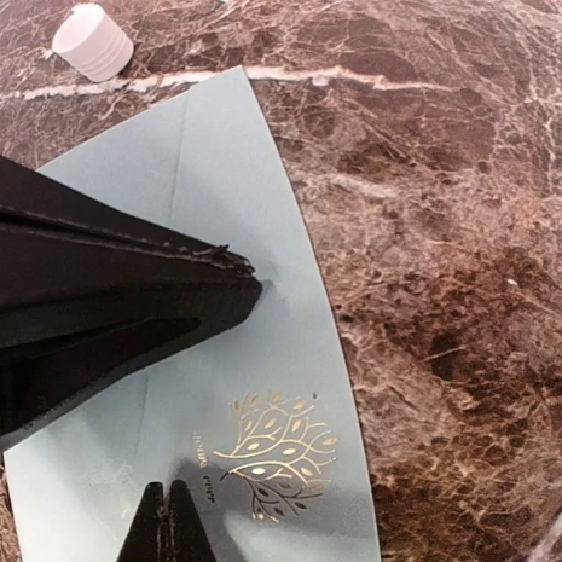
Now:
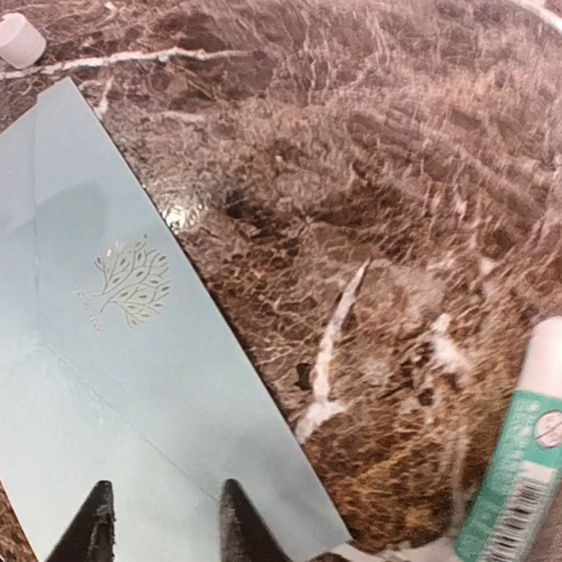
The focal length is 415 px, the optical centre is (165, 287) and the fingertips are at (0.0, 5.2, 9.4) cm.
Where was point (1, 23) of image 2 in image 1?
[70, 18]
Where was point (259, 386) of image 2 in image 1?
out of view
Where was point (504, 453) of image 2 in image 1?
out of view
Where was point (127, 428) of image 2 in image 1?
out of view
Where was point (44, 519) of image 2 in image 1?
out of view
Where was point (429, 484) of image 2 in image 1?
out of view
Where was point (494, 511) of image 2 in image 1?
out of view
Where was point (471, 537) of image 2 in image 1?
out of view
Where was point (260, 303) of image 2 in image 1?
[459, 513]
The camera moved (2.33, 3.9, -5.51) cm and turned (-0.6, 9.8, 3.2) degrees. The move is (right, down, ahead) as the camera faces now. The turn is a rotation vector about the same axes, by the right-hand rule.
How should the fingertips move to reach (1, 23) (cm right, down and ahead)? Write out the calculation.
Same point in image 1: (70, 18)
Lens distortion: too large to triangulate
Depth ≈ 18.0 cm
Right of the camera ≈ -8.8 cm
Down from the camera ≈ -14.2 cm
From the fingertips = (right, down, depth) − fingertips = (-8.8, -14.2, 18.0) − (0.0, 5.2, 9.4) = (-8.8, -19.4, 8.6) cm
Between the fingers? no
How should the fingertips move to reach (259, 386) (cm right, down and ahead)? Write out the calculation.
Same point in image 1: out of view, so can't triangulate
Depth ≈ 12.3 cm
Right of the camera = (x − centre x) × depth / focal length = (259 − 165) × 12.3 / 415 = 2.8 cm
Down from the camera = (y − centre y) × depth / focal length = (386 − 287) × 12.3 / 415 = 2.9 cm
From the fingertips = (right, down, depth) − fingertips = (2.8, 2.9, 12.3) − (0.0, 5.2, 9.4) = (2.8, -2.3, 2.9) cm
Between the fingers? no
